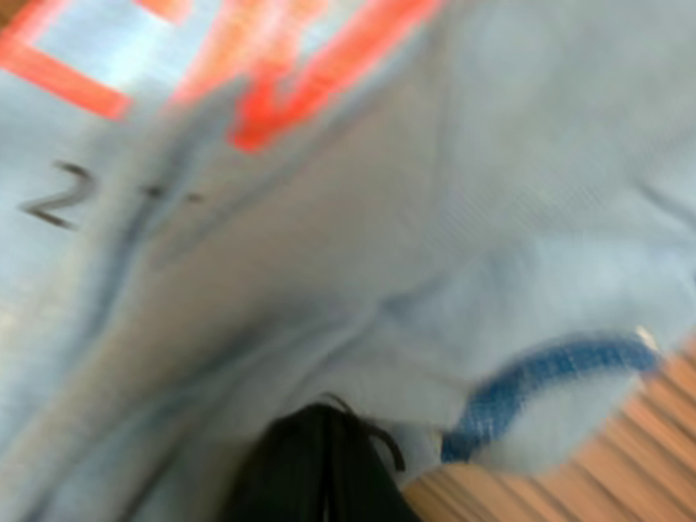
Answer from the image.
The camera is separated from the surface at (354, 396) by 108 millimeters.
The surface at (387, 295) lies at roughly 117 millimeters from the camera.
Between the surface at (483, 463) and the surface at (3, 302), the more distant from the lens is the surface at (3, 302).
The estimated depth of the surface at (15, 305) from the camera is 126 millimeters.
